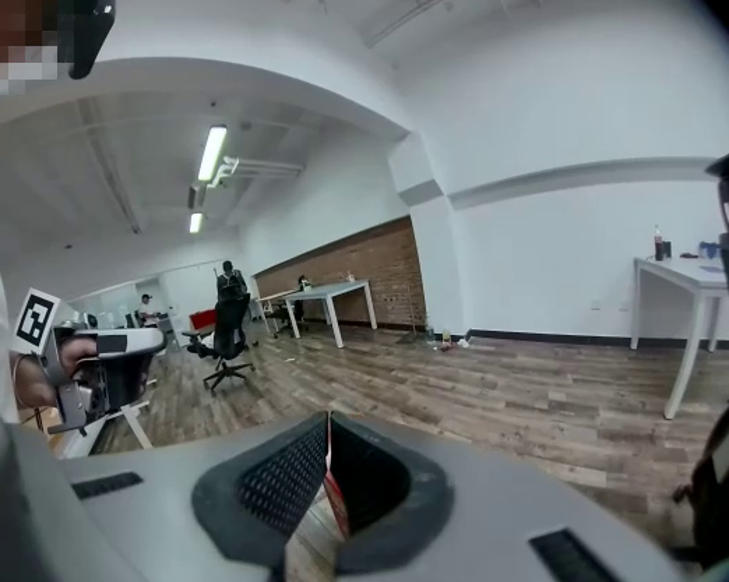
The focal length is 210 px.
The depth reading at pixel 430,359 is 1.9m.
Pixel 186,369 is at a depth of 2.5m.
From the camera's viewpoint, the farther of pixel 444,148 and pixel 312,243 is pixel 312,243.
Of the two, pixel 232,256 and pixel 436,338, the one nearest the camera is pixel 436,338.
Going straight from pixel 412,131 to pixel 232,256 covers 5.6m.
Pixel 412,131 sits 1.8m from the camera.
